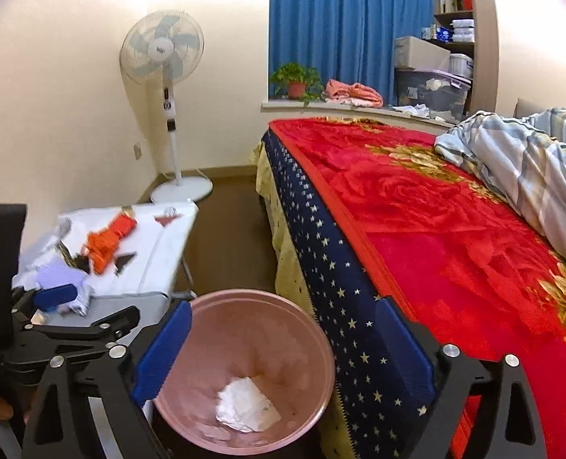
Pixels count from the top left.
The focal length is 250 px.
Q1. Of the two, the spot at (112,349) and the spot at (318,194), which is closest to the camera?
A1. The spot at (112,349)

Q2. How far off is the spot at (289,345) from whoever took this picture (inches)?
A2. 14.9 in

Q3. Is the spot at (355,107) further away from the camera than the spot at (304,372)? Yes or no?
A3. Yes

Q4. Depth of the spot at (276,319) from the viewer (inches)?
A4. 14.8 in

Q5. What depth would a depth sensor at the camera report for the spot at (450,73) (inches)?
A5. 62.1 in

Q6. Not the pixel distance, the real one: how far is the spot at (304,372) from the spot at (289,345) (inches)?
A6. 2.1 in

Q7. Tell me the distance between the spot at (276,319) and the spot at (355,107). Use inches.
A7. 61.6 in

